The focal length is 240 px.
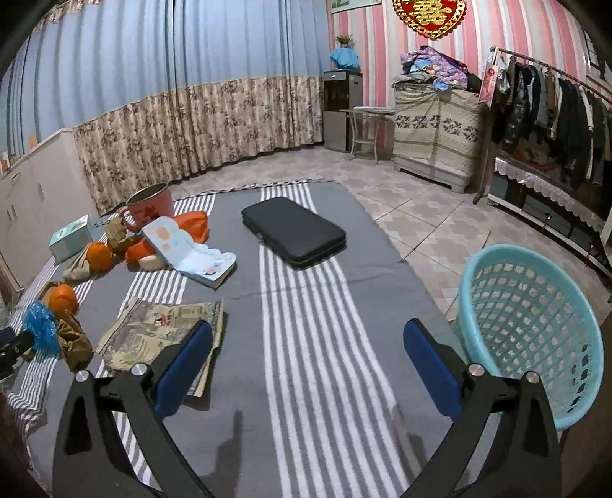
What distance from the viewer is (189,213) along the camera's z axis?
31.6 centimetres

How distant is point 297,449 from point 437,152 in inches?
82.58

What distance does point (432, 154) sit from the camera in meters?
1.668

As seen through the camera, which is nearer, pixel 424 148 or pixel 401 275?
pixel 401 275

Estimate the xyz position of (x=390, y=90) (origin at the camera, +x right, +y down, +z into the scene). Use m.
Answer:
(0.938, -1.797, 2.062)

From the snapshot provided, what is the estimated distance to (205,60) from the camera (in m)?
1.585

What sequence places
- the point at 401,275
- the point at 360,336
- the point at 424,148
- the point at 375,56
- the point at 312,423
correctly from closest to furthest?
the point at 312,423 → the point at 360,336 → the point at 401,275 → the point at 424,148 → the point at 375,56

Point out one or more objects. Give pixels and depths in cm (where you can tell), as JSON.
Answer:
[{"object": "black case", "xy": [293, 232], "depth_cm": 28.9}, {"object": "light blue basket", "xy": [536, 318]}, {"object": "newspaper", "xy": [161, 333], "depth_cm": 17.2}]

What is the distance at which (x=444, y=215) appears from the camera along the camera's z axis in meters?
1.337

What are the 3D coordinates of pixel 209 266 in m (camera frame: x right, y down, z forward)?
(-0.114, 0.017, 0.259)

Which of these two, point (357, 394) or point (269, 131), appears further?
point (269, 131)

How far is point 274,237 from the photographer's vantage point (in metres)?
0.282

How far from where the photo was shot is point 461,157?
1485 millimetres

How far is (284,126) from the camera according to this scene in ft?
8.336

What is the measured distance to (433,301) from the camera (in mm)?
209

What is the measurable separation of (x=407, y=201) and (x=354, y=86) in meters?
1.724

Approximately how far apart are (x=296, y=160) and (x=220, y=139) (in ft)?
2.813

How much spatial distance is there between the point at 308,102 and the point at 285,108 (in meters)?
0.323
